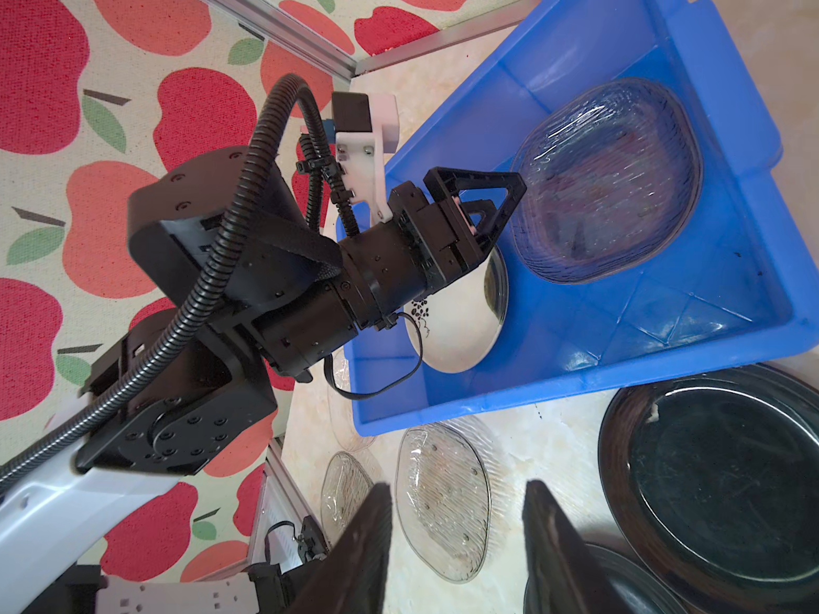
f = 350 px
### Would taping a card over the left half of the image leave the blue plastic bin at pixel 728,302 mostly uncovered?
Yes

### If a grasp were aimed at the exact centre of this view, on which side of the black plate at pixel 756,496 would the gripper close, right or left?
Left

